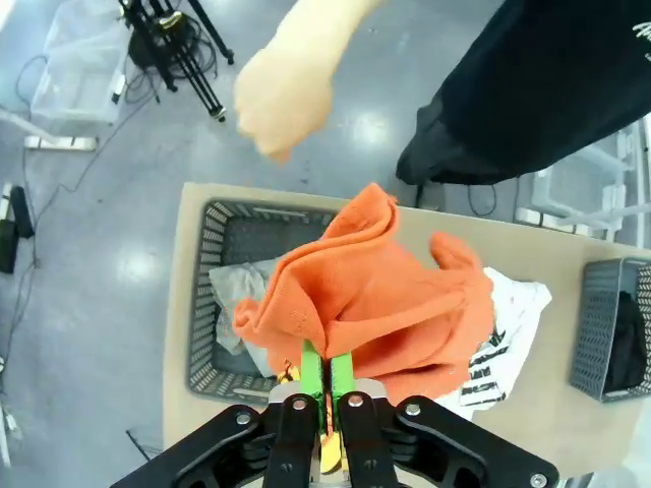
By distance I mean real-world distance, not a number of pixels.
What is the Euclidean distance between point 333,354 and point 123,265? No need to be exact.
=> 1.6 meters.
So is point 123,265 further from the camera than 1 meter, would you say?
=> Yes.
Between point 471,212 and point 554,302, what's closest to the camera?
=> Point 554,302.
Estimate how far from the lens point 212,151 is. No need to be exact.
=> 1.5 meters.
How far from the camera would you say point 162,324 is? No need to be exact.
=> 1.5 meters.
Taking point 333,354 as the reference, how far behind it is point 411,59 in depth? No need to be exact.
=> 1.4 meters.
